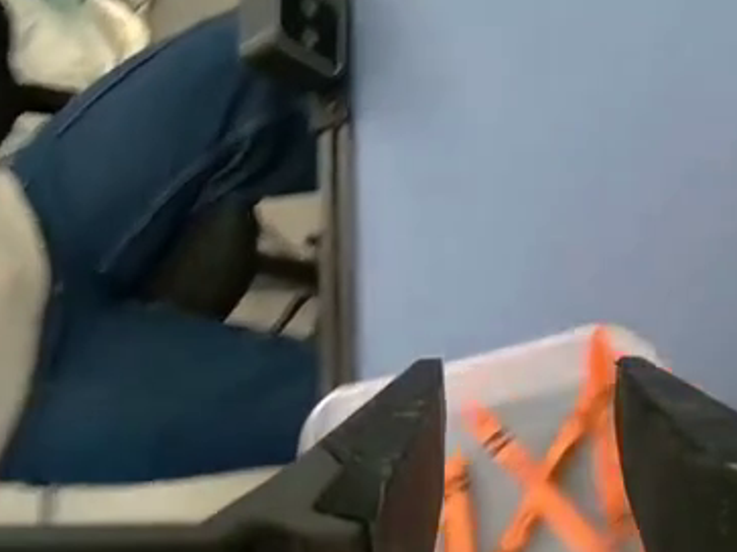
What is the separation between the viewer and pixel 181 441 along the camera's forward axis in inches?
28.85

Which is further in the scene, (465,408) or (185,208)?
(185,208)

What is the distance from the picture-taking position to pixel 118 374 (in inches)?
28.53

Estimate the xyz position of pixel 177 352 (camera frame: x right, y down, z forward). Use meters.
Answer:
(-0.202, 0.083, 0.759)

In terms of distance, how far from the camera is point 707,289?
226 millimetres

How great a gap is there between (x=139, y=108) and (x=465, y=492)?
0.558m

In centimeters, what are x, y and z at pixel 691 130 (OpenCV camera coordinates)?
(12.4, -5.6, 23.9)

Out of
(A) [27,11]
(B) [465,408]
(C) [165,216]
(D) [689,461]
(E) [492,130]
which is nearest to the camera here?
(D) [689,461]

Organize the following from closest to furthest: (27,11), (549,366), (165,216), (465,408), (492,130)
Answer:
(549,366) → (465,408) → (492,130) → (165,216) → (27,11)

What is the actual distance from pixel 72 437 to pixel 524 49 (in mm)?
596

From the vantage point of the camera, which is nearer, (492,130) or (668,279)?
(668,279)

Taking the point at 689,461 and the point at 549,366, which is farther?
the point at 549,366

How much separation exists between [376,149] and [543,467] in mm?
176

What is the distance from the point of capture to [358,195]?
1.111 feet

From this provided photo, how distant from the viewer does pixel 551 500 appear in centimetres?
24.0

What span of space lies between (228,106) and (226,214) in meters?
0.117

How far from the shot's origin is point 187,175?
687mm

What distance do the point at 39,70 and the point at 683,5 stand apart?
6.237 feet

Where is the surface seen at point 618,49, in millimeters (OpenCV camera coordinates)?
(104, -95, 264)

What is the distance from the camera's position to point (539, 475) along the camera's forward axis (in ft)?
0.803

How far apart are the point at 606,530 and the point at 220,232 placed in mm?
578

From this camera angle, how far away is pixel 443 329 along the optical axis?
29.4 cm

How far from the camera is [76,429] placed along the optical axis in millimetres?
696
